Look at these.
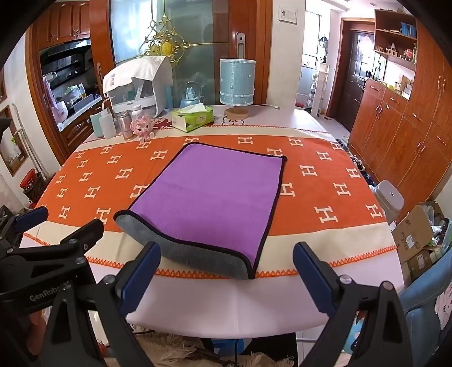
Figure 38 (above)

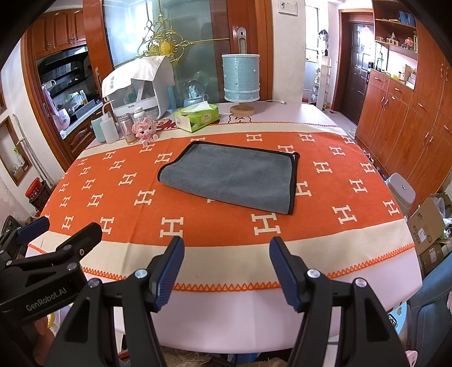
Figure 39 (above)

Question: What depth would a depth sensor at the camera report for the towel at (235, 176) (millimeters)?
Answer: 374 mm.

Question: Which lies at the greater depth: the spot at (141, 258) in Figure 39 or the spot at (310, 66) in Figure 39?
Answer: The spot at (310, 66) in Figure 39.

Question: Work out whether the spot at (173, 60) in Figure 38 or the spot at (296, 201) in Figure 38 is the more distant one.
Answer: The spot at (173, 60) in Figure 38.

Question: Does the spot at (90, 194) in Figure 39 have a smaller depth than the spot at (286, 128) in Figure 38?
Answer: Yes.

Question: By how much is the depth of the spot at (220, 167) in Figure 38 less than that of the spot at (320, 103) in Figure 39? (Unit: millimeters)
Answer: 2034 mm.

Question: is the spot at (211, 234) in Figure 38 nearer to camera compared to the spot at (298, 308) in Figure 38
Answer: No.

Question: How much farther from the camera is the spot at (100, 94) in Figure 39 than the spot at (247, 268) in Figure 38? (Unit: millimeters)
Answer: 428 mm.

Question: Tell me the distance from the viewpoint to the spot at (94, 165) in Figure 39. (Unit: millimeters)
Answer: 494 mm.

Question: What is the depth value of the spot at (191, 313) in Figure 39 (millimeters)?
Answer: 207 mm.

